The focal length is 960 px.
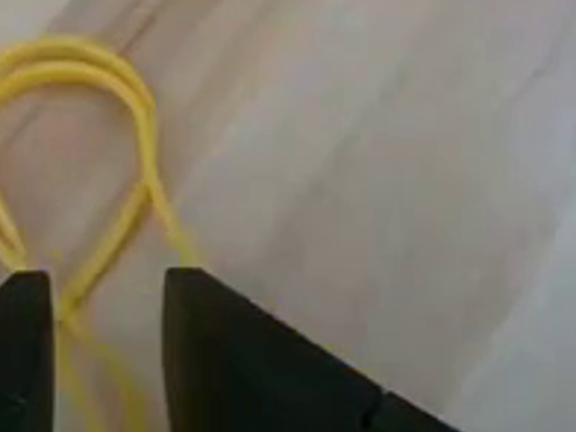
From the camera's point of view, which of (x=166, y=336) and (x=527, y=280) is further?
(x=527, y=280)

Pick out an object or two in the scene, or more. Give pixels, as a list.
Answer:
- yellow rubber band [69, 198]

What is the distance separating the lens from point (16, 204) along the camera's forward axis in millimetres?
134

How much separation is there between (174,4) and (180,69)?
0.042ft

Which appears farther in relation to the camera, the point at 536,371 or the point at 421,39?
the point at 421,39

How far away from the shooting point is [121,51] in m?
0.147

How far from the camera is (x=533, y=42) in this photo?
0.485 feet

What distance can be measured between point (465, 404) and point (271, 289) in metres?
0.026

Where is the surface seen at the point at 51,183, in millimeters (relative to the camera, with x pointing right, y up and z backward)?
(-34, 5, -136)

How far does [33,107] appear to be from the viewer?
142mm

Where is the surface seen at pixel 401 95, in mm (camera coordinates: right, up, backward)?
(15, 17, -144)

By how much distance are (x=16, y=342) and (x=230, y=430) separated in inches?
0.79

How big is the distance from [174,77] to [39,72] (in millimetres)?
21

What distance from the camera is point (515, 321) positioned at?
12.8 centimetres

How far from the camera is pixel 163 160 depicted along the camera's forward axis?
0.453 feet

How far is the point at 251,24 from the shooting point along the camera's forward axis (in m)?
0.150

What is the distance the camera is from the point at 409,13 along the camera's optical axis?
15.0cm
